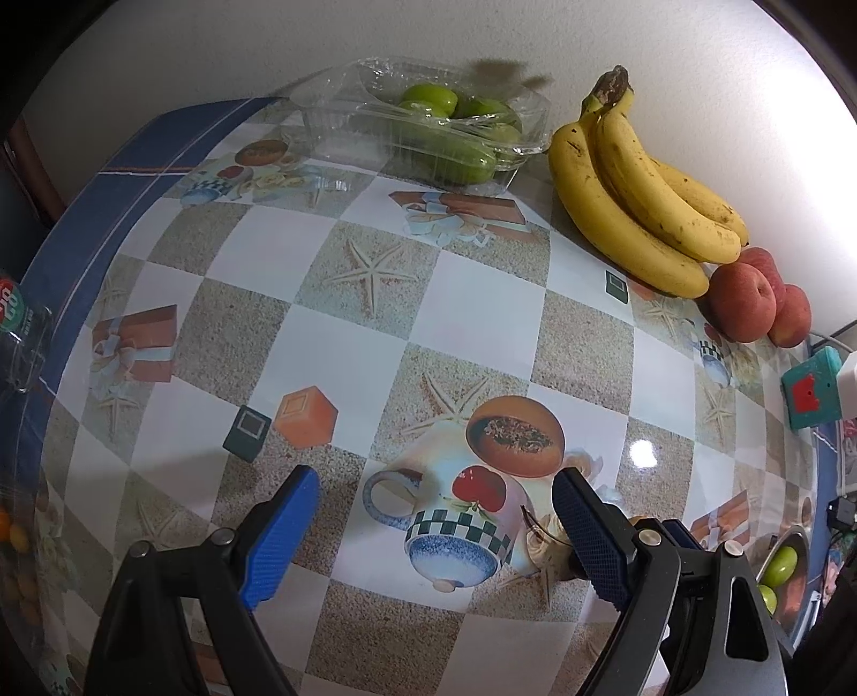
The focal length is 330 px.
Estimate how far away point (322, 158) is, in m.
0.21
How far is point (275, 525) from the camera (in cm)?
7.7
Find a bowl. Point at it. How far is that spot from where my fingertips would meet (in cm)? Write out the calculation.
Where the fingertips would meet: pixel (433, 462), depth ≈ 13.1 cm
Bowl: pixel (513, 433), depth ≈ 16.0 cm
Ahead = object depth - fingertip depth = 16.0 - 13.1 = 2.9 cm
Right of the fingertips ≈ 4.0 cm
Down from the fingertips ≈ -0.6 cm
Straight-line distance = √(ahead² + right² + down²) = √(2.9² + 4.0² + (-0.6)²) = 5.0 cm
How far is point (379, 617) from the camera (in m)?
0.12
